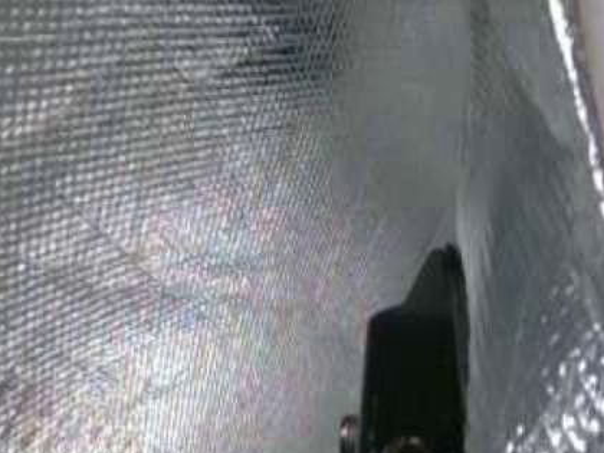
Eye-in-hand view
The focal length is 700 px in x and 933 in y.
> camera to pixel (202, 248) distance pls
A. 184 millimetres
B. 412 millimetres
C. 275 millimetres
A.
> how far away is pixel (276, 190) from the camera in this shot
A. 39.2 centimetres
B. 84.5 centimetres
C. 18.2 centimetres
C.
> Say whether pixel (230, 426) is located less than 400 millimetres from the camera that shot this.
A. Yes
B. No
A.
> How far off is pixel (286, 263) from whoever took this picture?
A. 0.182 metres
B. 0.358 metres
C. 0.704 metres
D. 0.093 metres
A.
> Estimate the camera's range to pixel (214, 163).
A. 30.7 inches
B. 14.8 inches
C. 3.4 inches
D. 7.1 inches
D.
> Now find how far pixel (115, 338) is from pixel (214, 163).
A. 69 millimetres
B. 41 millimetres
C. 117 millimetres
B.
